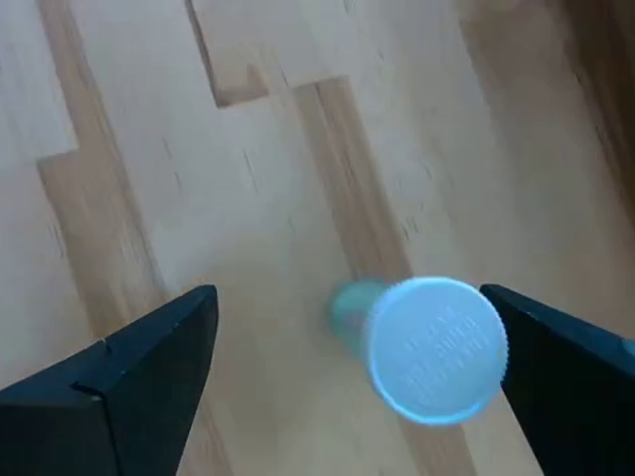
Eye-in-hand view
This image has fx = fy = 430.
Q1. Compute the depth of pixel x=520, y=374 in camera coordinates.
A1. about 3.6 in

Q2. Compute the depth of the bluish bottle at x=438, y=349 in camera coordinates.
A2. about 3.1 in

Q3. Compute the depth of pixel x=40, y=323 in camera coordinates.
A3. about 5.0 in

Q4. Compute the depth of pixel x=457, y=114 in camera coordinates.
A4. about 5.7 in

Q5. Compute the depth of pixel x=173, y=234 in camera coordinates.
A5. about 5.2 in

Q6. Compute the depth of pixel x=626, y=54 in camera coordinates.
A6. about 6.0 in

